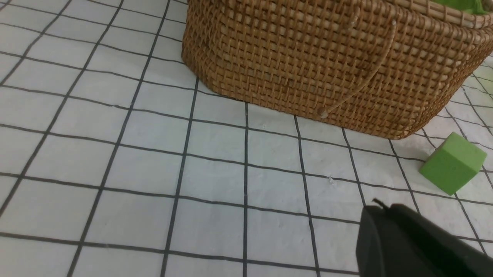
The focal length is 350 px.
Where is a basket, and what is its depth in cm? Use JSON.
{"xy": [308, 57], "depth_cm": 27.2}
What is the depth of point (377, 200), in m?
0.25
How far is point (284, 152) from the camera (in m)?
0.28
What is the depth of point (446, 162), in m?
0.29
